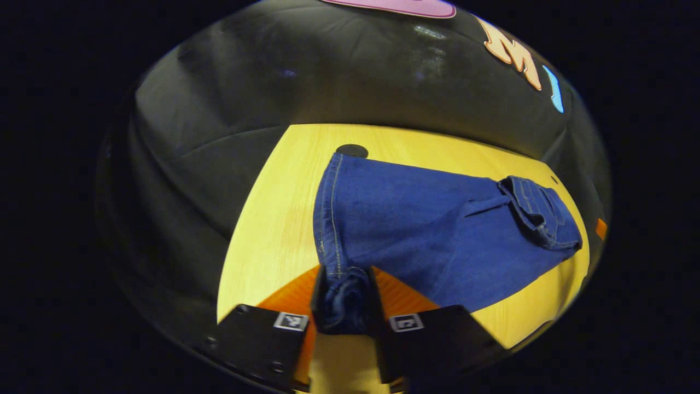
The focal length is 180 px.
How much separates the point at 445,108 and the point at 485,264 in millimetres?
346

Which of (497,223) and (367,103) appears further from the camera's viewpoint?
(367,103)

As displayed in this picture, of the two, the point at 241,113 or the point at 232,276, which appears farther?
the point at 241,113

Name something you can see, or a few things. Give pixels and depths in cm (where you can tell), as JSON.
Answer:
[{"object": "blue jeans", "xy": [437, 230], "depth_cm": 17.3}, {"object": "legs", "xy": [538, 210]}, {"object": "yellow wooden table", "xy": [273, 218], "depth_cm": 18.0}, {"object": "bunched cuffs", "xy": [344, 301], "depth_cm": 10.6}]

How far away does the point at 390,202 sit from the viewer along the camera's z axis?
0.197 m

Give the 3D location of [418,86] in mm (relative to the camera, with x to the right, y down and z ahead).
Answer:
(133, -251, 250)

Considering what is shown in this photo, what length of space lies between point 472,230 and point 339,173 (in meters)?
0.191

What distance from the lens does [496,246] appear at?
0.510ft

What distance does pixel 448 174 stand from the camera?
0.240 m

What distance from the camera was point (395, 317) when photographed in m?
0.064

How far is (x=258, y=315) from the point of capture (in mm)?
59

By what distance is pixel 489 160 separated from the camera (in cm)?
30.7

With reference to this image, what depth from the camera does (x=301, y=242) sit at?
0.164 m

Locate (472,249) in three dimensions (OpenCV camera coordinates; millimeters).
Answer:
(140, 64, 158)

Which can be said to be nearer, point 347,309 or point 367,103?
point 347,309

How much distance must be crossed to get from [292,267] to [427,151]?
306mm

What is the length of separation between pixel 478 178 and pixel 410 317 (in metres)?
0.287

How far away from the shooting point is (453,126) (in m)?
0.327
